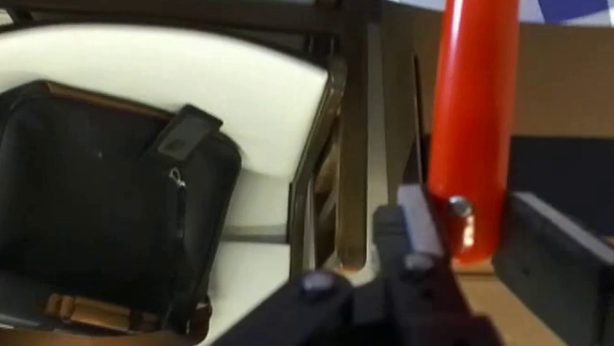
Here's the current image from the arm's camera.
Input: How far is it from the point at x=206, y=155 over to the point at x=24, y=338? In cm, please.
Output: 36.7
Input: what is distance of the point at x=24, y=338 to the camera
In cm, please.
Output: 91.6
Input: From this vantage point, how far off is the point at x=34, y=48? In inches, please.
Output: 32.5
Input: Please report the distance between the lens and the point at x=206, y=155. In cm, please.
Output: 110.3
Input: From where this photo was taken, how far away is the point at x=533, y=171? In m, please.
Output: 0.988
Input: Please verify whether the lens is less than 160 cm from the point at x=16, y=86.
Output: Yes
